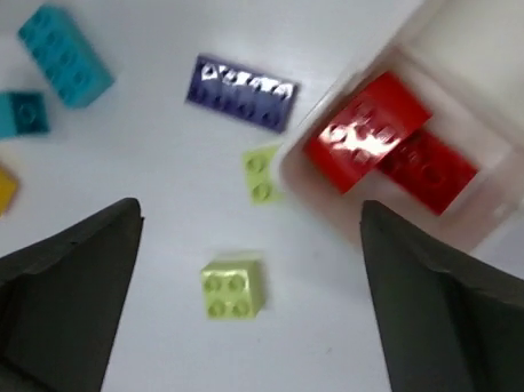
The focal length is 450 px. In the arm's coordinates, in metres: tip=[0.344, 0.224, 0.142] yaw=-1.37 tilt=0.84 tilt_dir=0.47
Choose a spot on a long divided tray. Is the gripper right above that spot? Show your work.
Long divided tray: at (484, 54)
Where the gripper would land: (295, 181)
Offset right in the image: about 0.090 m
Offset up in the image: about 0.064 m
Image right, in the arm's axes = (cos(yaw), sin(yaw)) = (cos(-1.37), sin(-1.37)) = (0.199, -0.980)
Image up, in the arm's axes = (-sin(yaw), cos(yaw)) = (0.980, 0.199)
Move = offset right * image right + offset up * image up = 0.090 * (0.199, -0.980) + 0.064 * (0.980, 0.199) = (0.081, -0.075) m
Goal = tip + move = (0.344, 0.224) + (0.081, -0.075) = (0.425, 0.149) m
Distance to move = sqrt(0.081^2 + (-0.075)^2) = 0.110 m
Lined up (within 0.02 m)? 0.110 >= 0.02, so no
